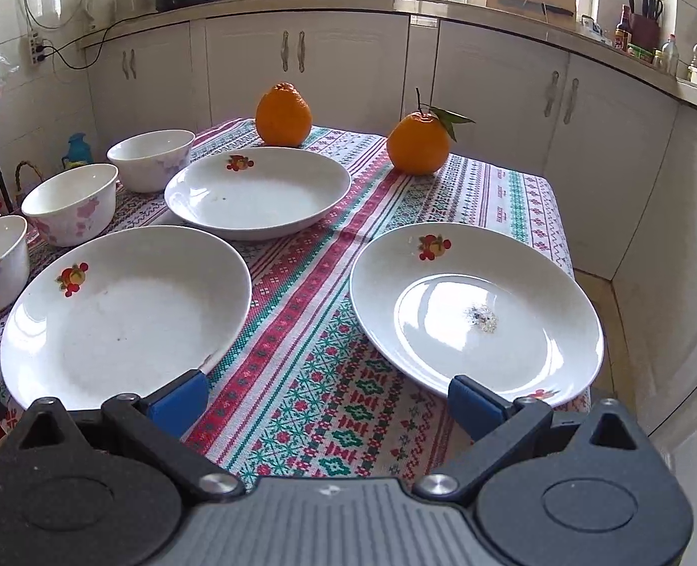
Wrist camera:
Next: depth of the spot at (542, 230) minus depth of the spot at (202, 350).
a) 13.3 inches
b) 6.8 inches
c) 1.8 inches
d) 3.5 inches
b

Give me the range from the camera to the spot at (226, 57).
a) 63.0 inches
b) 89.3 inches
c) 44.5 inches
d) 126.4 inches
c

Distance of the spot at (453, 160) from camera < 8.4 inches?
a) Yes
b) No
b

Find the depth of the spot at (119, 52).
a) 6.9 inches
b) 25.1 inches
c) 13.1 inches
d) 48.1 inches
d

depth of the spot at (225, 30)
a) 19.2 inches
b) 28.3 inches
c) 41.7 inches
c

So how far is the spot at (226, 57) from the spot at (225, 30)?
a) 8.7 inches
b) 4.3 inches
b

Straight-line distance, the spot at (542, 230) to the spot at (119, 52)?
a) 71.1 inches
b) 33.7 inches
a

